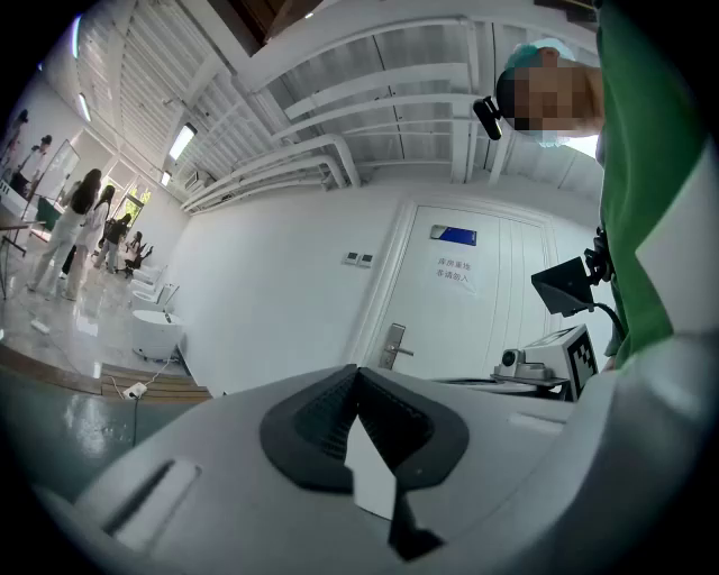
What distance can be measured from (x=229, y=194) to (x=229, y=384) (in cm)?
292.7

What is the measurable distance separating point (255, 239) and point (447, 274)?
1870 millimetres

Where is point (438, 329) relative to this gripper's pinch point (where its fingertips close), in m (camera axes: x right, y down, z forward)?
(0.407, 0.172, 0.714)

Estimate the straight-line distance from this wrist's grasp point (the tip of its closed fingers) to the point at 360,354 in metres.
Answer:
0.842

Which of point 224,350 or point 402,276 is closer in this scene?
point 402,276

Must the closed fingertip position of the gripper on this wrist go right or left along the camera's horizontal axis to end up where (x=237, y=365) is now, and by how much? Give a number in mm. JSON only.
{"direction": "left", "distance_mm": 1016}

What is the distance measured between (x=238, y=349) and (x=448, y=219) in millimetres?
1907

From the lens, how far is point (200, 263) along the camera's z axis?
209.2cm

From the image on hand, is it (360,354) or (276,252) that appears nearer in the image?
(360,354)

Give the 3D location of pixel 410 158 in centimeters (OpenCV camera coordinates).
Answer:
(47.6, -118.0, 131.9)

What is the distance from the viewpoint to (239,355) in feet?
3.906

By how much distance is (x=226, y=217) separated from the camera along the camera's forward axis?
2321mm

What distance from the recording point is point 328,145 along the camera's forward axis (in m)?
1.224

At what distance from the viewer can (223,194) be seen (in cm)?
233.1

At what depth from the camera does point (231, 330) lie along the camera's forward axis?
4.318ft

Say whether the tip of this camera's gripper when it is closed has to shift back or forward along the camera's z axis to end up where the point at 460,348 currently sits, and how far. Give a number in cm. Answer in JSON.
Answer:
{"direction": "forward", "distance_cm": 64.6}

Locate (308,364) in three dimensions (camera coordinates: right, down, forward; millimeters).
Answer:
(-315, 487, 981)

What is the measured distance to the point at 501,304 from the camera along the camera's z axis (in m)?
0.750

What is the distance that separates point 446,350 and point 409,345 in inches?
7.56

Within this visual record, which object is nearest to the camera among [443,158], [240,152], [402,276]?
[402,276]

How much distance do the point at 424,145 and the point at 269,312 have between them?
189.3 cm

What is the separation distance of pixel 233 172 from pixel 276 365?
2.371 metres

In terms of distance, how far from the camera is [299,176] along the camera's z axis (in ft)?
5.258

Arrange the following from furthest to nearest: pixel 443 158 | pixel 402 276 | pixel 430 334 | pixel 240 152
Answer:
pixel 240 152, pixel 443 158, pixel 402 276, pixel 430 334

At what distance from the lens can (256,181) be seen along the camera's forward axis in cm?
183.6

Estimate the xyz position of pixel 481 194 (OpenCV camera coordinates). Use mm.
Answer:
(901, -676, 1005)
